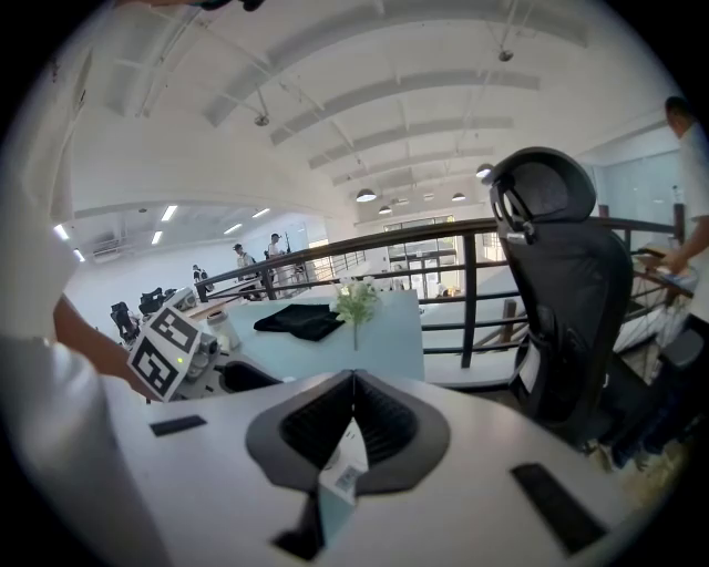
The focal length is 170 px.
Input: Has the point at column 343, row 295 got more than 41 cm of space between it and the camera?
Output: yes
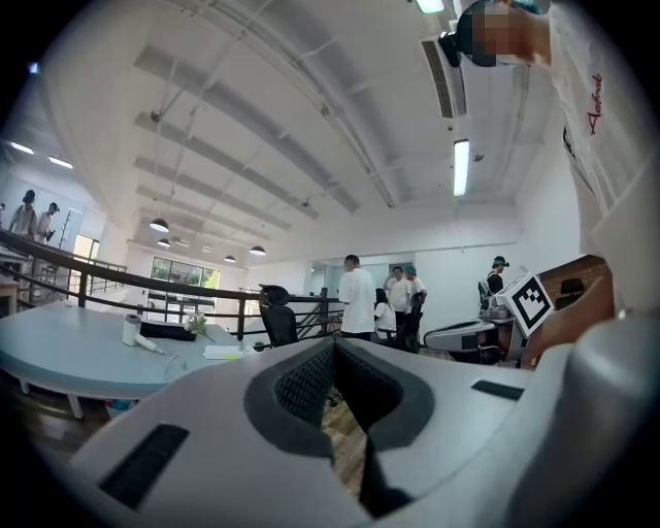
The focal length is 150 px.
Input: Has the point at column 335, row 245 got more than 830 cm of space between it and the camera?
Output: no
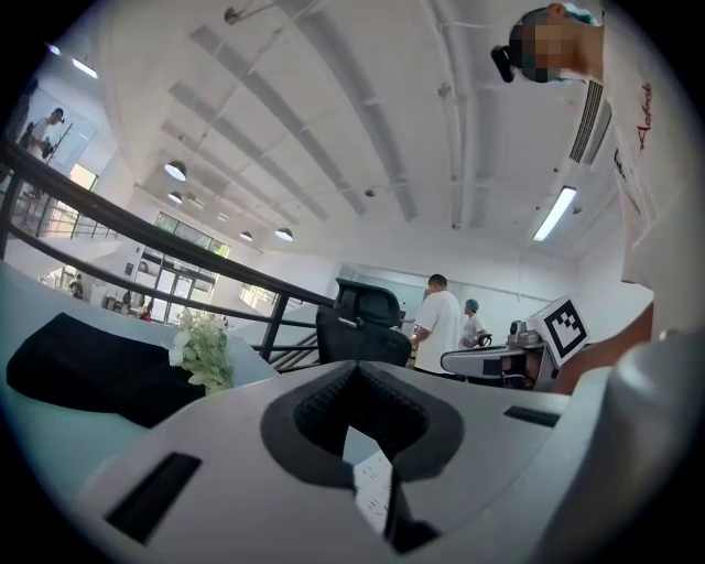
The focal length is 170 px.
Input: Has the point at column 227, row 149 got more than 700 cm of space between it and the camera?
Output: no
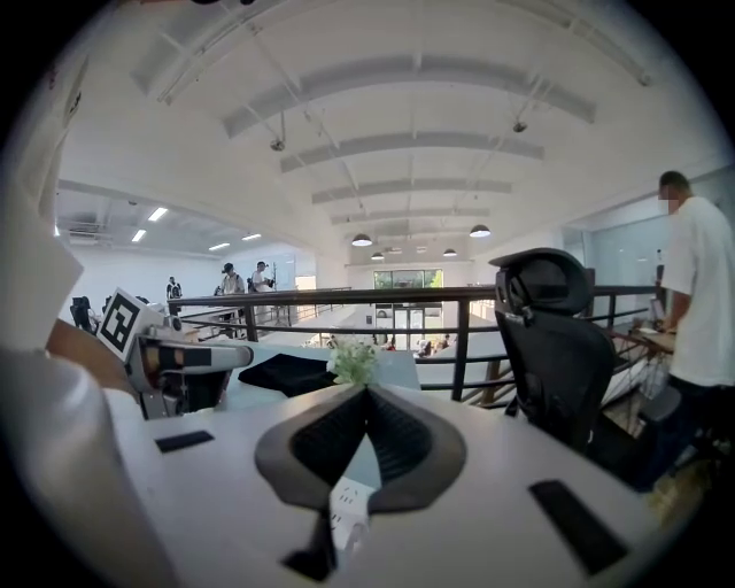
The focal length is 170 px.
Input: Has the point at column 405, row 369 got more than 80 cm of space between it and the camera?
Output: no
